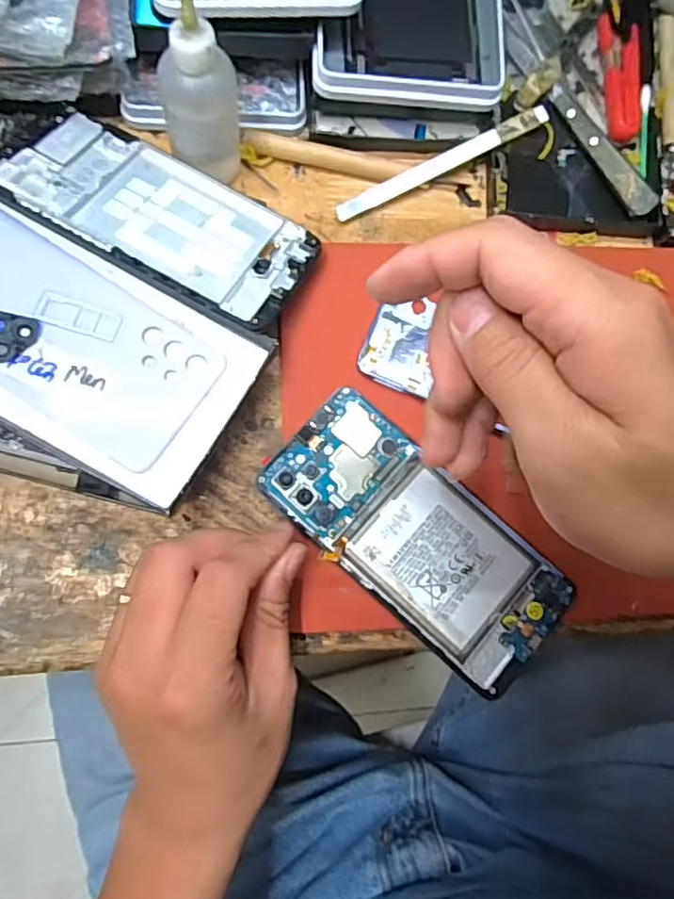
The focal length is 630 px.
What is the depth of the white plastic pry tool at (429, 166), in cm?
34.9
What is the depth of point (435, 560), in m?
0.302
